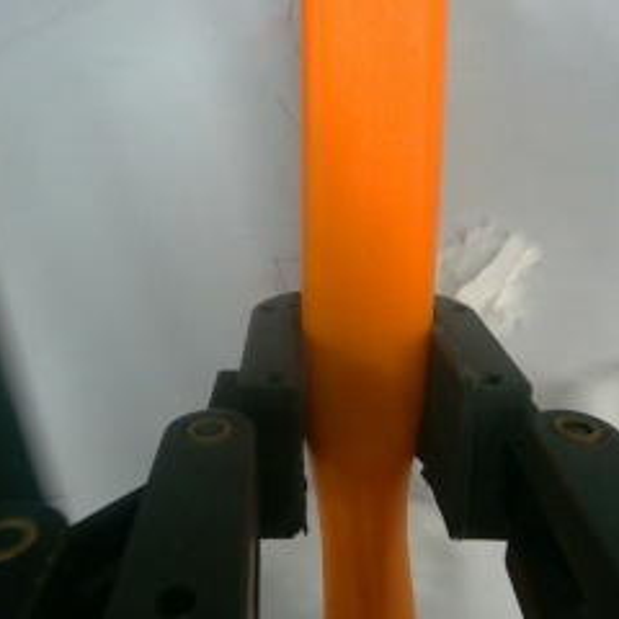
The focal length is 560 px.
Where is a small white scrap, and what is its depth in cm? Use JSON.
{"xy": [488, 259], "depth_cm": 16.1}
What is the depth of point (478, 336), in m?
0.089
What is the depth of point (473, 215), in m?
0.164
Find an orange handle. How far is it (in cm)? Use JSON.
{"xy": [375, 39], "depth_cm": 7.9}
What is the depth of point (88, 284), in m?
0.179
